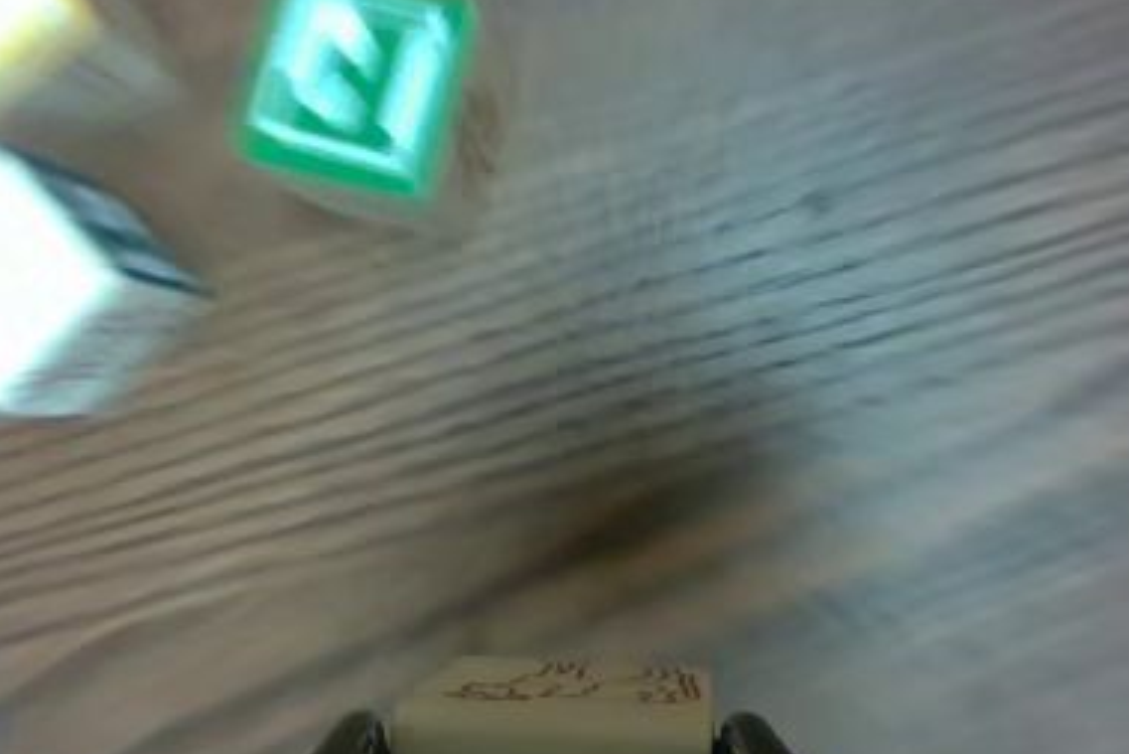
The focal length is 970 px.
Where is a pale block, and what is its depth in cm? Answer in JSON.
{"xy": [546, 749], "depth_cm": 8.5}
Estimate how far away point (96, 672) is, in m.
0.17
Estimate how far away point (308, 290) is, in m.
0.17
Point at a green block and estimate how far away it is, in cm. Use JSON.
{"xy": [350, 96], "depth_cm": 13.3}
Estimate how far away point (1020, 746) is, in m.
0.15
